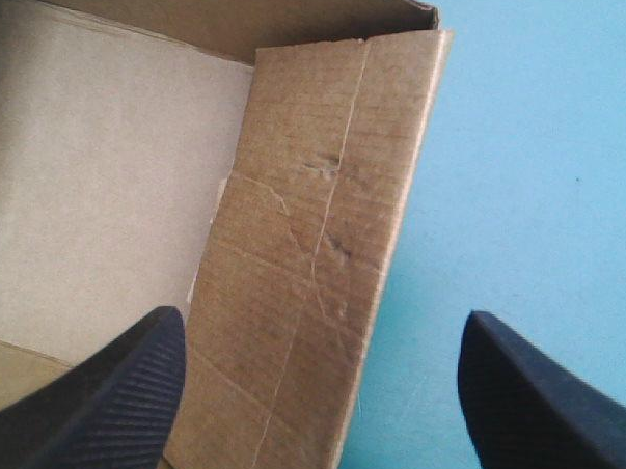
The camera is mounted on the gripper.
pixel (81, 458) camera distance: 7.5 centimeters
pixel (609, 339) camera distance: 26.3 centimeters
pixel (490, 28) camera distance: 26.7 centimeters
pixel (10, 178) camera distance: 27.7 centimeters
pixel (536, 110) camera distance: 26.5 centimeters
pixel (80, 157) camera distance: 27.5 centimeters
